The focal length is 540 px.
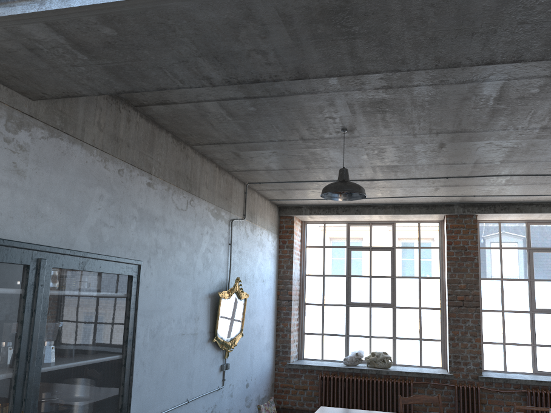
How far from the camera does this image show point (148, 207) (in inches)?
224

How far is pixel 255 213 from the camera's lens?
9.34 m

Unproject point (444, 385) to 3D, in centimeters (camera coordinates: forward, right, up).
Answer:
(949, 297, -315)

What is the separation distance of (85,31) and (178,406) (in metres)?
4.70

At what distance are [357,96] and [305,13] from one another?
2371 millimetres

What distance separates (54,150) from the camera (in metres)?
4.25

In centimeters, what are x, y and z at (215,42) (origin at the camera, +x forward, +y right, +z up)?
(301, -34, 92)

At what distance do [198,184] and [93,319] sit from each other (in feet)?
11.2

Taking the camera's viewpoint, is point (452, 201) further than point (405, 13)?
Yes

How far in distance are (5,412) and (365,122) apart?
164 inches

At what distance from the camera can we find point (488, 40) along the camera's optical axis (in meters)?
2.89

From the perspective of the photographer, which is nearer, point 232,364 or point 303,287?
point 232,364

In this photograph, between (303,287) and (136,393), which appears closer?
(136,393)

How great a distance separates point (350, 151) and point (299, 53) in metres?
3.77

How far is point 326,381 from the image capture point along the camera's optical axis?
10.1 m

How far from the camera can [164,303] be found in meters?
6.02

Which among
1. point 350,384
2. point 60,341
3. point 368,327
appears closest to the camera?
point 60,341

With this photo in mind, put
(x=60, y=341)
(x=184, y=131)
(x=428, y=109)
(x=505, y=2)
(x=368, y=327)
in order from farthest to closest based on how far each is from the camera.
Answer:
1. (x=368, y=327)
2. (x=184, y=131)
3. (x=428, y=109)
4. (x=60, y=341)
5. (x=505, y=2)

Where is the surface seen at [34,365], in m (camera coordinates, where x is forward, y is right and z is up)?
(3.13, -1.41, -0.93)

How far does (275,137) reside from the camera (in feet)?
20.7

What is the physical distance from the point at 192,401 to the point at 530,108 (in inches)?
200

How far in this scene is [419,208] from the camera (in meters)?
10.2

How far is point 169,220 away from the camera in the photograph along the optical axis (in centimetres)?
615
